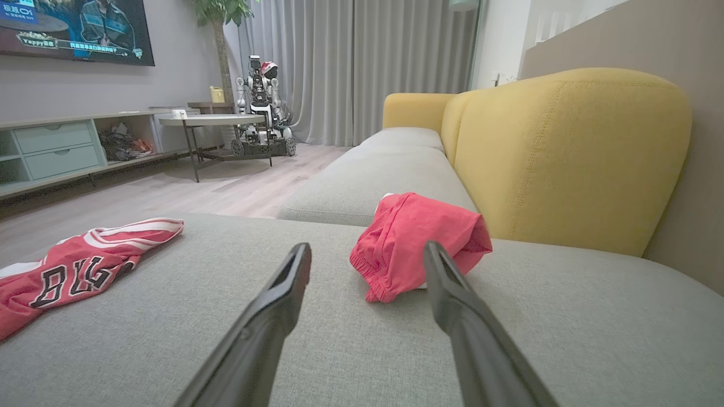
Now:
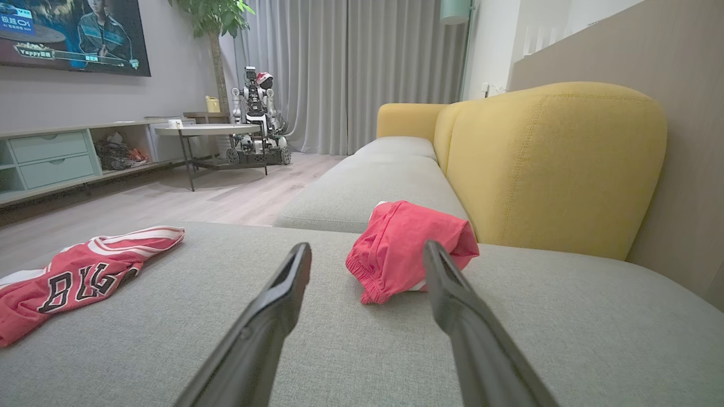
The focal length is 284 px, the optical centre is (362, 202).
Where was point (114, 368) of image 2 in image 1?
[105, 368]
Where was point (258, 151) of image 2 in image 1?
[262, 142]
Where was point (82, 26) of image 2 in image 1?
[85, 15]
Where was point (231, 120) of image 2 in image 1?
[235, 110]
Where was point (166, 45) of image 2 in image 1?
[169, 34]
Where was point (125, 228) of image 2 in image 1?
[127, 219]
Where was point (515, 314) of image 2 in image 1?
[530, 315]
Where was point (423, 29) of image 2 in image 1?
[431, 16]
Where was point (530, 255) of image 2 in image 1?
[544, 251]
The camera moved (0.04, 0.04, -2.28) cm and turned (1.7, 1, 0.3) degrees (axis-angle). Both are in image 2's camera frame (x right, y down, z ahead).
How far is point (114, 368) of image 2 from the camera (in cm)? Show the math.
In image 1: (105, 368)
Lens distortion: too large to triangulate
Estimated depth ≈ 26.2 cm
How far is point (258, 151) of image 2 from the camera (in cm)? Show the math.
In image 1: (262, 142)
Lens distortion: small
Without the rotation = (262, 142) rotated by (-1.7, -1, -0.3) degrees = (257, 151)
Shift in x = 257 - 258 = -1 px, too small to triangulate
Estimated depth ≈ 296.5 cm
